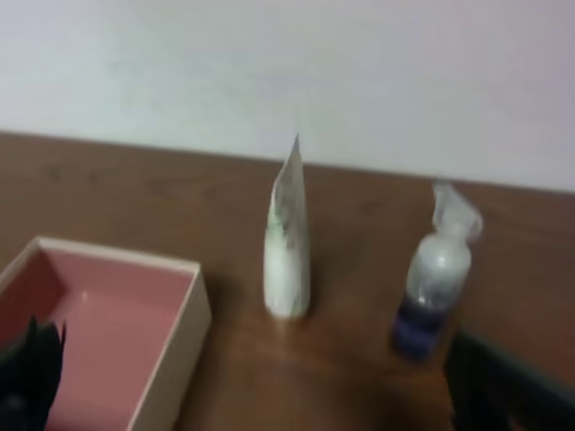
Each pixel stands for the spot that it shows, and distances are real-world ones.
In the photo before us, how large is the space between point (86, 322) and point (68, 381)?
6.7 cm

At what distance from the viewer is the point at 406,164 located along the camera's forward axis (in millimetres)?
612

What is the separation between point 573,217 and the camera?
0.541 m

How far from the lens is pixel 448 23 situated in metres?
0.467

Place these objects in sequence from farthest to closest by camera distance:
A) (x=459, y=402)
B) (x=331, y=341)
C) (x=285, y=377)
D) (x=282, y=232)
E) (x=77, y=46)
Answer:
1. (x=77, y=46)
2. (x=331, y=341)
3. (x=285, y=377)
4. (x=282, y=232)
5. (x=459, y=402)

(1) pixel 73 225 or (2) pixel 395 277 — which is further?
(1) pixel 73 225

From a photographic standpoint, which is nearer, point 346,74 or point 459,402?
point 459,402

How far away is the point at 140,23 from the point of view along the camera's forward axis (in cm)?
53.1

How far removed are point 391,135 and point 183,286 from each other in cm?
37.1

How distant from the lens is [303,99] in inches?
22.38

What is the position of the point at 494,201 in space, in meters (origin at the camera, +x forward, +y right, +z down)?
(0.563, 0.284, -0.019)

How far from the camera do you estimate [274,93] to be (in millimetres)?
569

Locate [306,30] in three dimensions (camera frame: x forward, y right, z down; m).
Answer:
(0.500, 0.023, -0.238)

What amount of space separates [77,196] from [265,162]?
300 mm

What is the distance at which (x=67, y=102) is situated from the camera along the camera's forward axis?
2.148 feet

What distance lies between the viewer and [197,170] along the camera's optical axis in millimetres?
617

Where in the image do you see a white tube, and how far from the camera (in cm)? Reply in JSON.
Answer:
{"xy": [289, 244], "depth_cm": 32.8}

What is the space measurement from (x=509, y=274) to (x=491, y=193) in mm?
147

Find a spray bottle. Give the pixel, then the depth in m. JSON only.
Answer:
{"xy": [435, 275], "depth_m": 0.327}
